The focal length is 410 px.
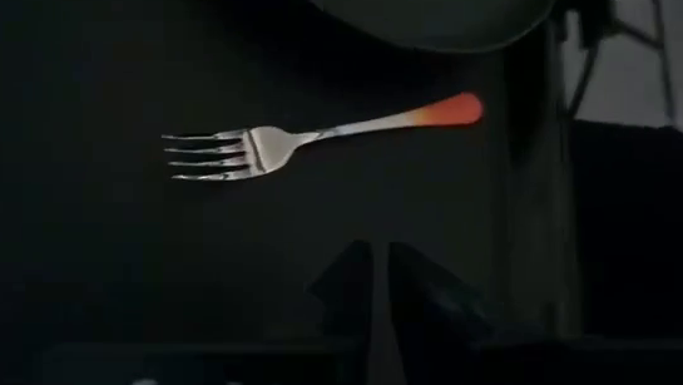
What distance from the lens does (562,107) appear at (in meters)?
0.286

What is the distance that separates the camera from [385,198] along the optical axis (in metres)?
0.210

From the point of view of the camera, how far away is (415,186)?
0.220 m

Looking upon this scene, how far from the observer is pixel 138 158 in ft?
0.534

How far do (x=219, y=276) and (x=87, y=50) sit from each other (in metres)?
0.105

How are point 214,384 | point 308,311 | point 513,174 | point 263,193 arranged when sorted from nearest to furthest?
1. point 214,384
2. point 308,311
3. point 263,193
4. point 513,174

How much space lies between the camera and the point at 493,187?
0.797ft

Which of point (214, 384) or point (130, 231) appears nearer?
point (214, 384)

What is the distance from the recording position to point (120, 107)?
163mm

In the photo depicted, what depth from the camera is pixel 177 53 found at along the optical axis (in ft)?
0.582

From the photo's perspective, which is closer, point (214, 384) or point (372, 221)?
point (214, 384)

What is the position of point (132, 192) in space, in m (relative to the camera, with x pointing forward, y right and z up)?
(0.159, -0.082, 0.000)

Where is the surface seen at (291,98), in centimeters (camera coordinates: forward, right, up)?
(19.7, -2.4, 4.6)

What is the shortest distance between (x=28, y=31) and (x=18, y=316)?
10.5cm

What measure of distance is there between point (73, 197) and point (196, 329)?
0.221ft

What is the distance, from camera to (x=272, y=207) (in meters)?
0.183

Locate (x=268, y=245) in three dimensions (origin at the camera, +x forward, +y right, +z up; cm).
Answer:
(17.9, -3.2, -2.3)

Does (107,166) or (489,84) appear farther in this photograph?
(489,84)

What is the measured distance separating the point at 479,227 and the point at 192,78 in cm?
17.0

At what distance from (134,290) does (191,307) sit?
0.071 feet

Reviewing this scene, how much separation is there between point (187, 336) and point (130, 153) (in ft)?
0.248

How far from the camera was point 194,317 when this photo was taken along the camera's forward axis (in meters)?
0.160

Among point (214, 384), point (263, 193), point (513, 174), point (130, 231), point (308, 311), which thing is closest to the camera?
point (214, 384)
